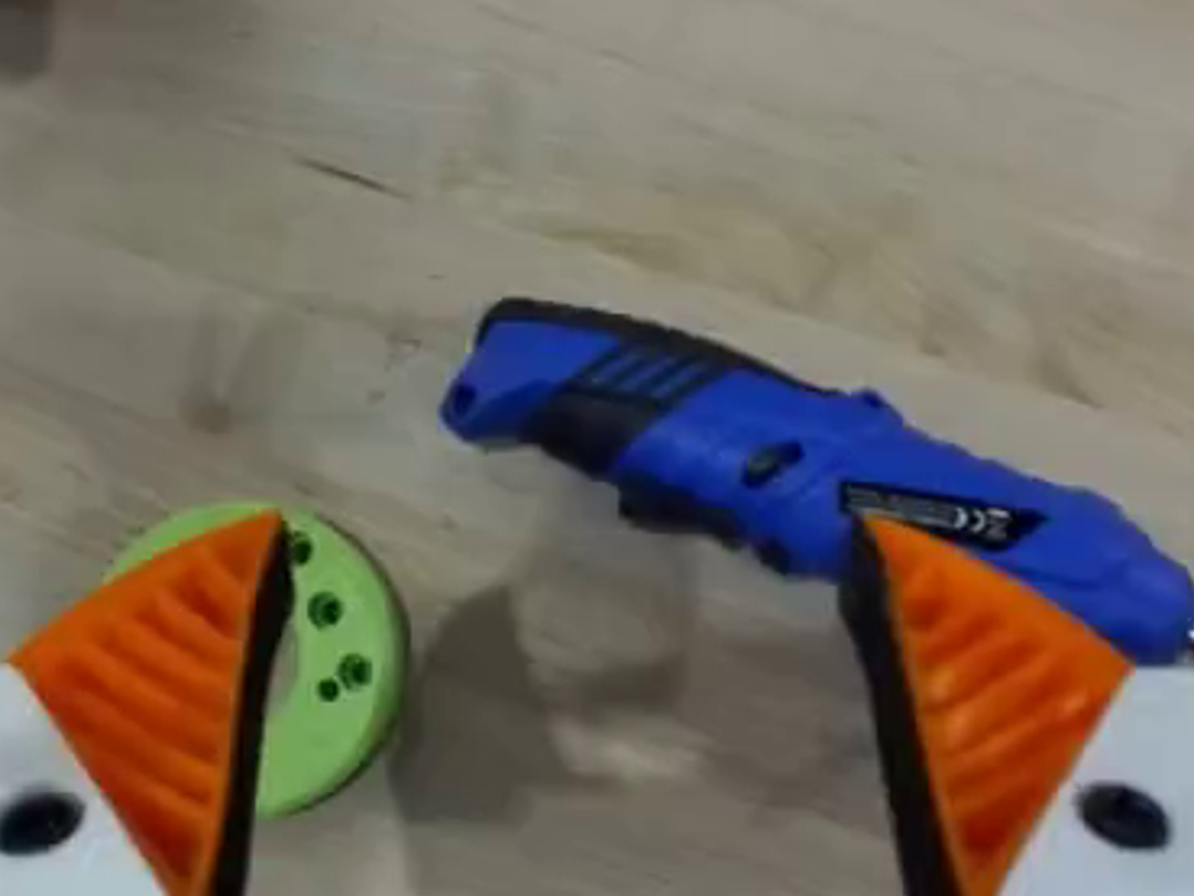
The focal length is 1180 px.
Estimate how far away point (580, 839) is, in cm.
32.2
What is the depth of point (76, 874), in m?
0.110
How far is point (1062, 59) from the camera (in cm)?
35.8
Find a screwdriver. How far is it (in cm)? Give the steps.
Pixel: (817, 473)
Edge pixels: (802, 577), (862, 392)
Apparent size = √((862 - 802)² + (577 - 392)²) = 194 px
Actual size ≈ 5.0 cm
Depth = focal length × actual size / apparent size = 1180 × 5.0 / 194 = 30.4 cm
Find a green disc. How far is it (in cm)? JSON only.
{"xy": [318, 651], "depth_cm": 31.7}
